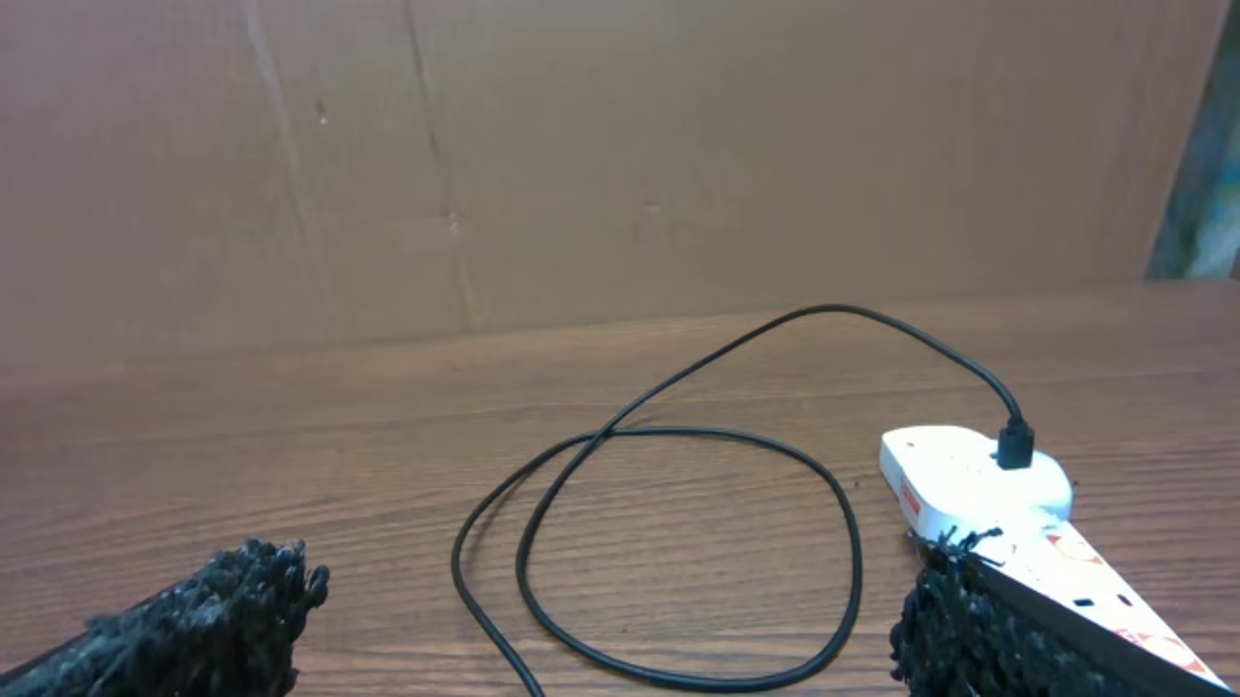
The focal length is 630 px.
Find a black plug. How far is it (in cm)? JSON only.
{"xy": [1014, 457], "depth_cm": 29.2}
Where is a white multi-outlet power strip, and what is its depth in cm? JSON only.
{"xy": [965, 496], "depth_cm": 28.8}
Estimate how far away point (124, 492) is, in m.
0.452
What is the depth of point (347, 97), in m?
0.562
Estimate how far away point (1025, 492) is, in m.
0.283
